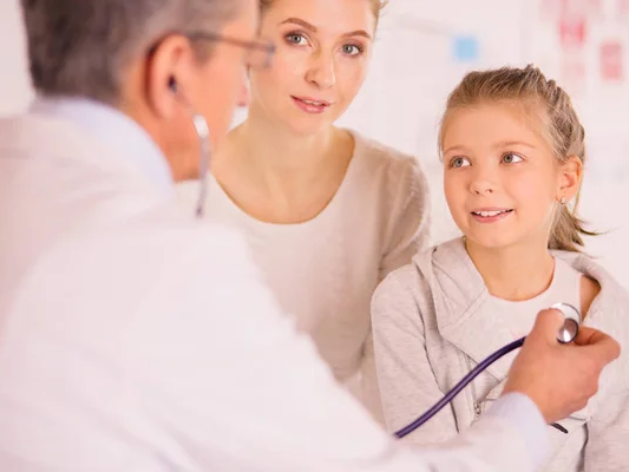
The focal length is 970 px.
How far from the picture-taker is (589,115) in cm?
235

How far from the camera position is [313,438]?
2.72 ft

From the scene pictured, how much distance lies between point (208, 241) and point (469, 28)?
162cm

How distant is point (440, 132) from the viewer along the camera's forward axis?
4.95 feet

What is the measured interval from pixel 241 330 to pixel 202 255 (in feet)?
0.23

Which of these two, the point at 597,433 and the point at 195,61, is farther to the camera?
the point at 597,433

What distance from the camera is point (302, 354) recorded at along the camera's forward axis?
85 cm

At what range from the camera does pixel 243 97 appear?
159 centimetres

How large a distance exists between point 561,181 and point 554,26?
3.21 feet

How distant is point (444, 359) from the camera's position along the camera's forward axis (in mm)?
1443

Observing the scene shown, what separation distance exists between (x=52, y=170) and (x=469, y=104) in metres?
0.79

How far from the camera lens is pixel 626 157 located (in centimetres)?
232

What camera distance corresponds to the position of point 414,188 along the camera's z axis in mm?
1638

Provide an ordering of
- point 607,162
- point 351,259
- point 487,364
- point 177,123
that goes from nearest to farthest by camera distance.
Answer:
point 177,123 → point 487,364 → point 351,259 → point 607,162

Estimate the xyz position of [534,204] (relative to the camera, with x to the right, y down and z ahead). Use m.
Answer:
(0.33, -0.05, 1.43)

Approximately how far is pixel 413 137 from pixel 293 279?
0.77 metres

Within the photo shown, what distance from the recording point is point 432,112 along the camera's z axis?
2.27 metres

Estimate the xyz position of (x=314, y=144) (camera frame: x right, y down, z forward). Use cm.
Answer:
(0, -15, 161)

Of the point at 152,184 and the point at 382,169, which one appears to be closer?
the point at 152,184

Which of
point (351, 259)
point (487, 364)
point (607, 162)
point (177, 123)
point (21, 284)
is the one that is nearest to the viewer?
point (21, 284)

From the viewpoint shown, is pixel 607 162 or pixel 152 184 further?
pixel 607 162

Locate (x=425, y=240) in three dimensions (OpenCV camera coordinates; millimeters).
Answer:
(191, 7, 1663)

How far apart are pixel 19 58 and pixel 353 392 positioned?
0.85 meters
